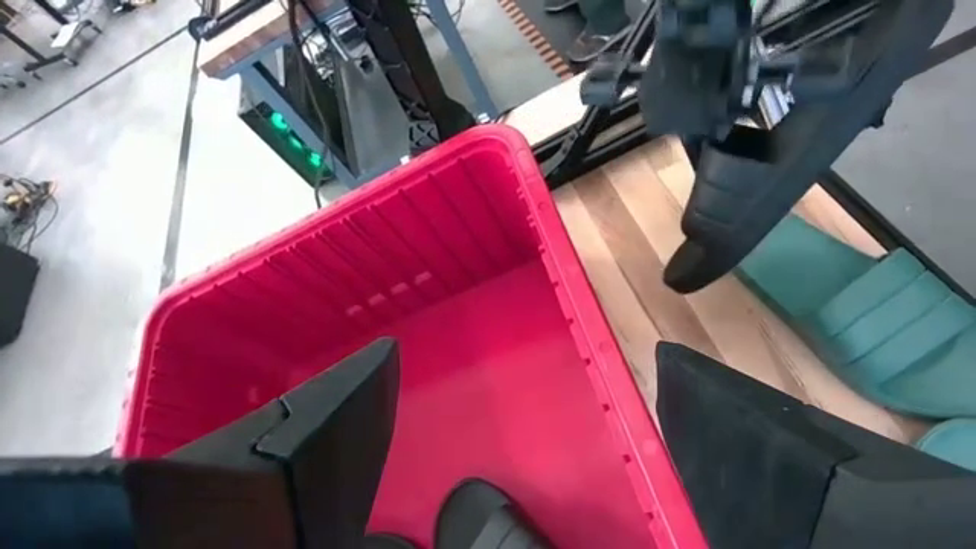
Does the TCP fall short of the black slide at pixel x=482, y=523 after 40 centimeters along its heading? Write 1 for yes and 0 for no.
0
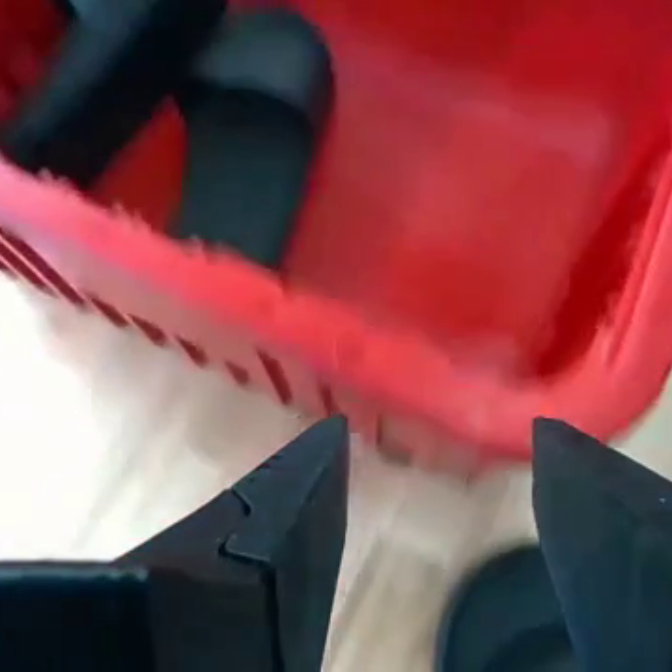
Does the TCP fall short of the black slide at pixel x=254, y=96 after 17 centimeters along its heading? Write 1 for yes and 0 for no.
1
